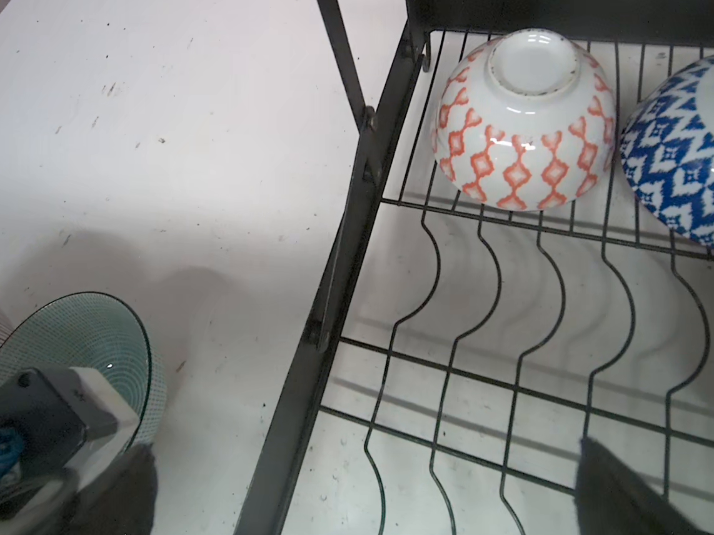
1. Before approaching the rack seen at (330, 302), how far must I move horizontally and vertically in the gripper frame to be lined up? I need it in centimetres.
It's 2.0 centimetres left and 4.3 centimetres down in the gripper's frame.
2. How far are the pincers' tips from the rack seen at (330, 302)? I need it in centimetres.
Looks like 12.5 centimetres.
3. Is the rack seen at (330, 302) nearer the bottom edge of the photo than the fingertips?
No.
